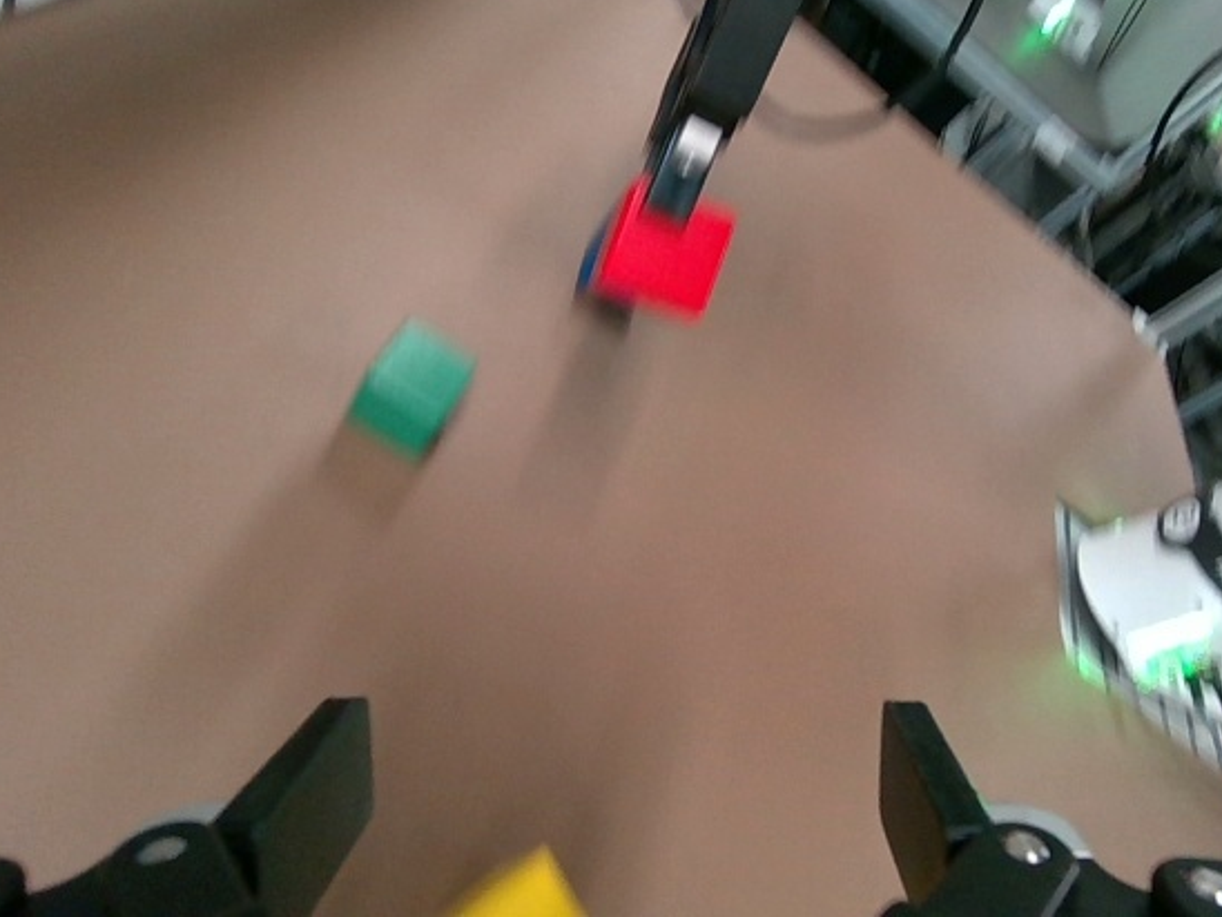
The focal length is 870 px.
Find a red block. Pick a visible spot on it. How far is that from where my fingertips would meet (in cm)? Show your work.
Where the fingertips would meet: pixel (630, 718), depth ≈ 16.4 cm
Red block: pixel (661, 259), depth ≈ 50.9 cm
Ahead = object depth - fingertip depth = 50.9 - 16.4 = 34.5 cm
Right of the fingertips ≈ -0.4 cm
Down from the fingertips ≈ -13.9 cm
Straight-line distance = √(ahead² + right² + down²) = √(34.5² + (-0.4)² + (-13.9)²) = 37.2 cm
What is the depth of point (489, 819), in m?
0.435
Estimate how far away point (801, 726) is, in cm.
57.7
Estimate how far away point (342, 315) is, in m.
0.557
